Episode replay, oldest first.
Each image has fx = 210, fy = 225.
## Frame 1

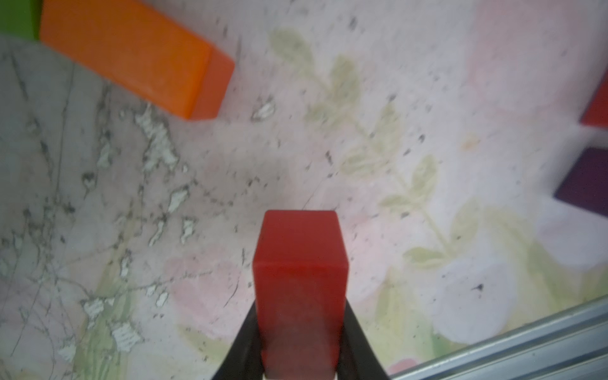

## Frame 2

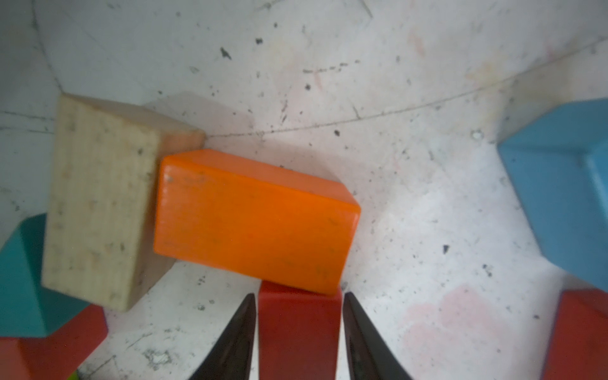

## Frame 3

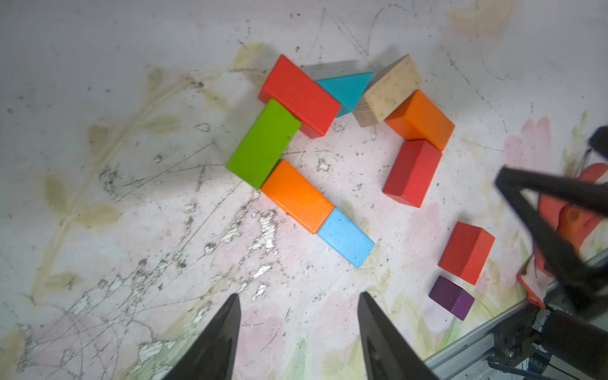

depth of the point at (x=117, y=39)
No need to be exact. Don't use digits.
Six inches.
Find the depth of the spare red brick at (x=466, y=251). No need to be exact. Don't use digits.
Ten inches.
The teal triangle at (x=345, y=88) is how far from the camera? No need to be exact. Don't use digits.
Seven inches.
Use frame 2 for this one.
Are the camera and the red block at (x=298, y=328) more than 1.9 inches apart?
Yes.
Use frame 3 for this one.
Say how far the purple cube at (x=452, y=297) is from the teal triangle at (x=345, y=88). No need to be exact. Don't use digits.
Ten inches.
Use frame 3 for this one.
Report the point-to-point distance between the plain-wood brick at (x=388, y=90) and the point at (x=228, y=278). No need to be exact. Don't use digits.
Eight inches.
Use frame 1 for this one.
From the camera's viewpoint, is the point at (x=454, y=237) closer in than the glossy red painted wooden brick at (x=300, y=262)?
No.
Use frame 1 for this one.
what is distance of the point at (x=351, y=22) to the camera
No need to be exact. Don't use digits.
Four inches.
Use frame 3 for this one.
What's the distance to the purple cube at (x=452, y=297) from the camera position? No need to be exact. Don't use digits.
Ten inches.
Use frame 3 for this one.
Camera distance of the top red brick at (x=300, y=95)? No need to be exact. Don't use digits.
Six inches.
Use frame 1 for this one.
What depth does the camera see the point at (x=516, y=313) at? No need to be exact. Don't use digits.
Six inches.
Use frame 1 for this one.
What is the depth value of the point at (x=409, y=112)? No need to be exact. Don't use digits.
Four inches.
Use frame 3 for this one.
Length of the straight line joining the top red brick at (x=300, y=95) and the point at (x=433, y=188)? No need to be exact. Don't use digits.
Eight inches.
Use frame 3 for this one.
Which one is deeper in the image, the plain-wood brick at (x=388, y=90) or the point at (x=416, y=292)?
The point at (x=416, y=292).
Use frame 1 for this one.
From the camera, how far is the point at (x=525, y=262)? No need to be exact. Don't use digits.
Five inches.
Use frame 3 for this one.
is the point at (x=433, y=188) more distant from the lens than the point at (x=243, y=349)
Yes.
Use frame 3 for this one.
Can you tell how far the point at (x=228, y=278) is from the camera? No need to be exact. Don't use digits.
Eight inches.
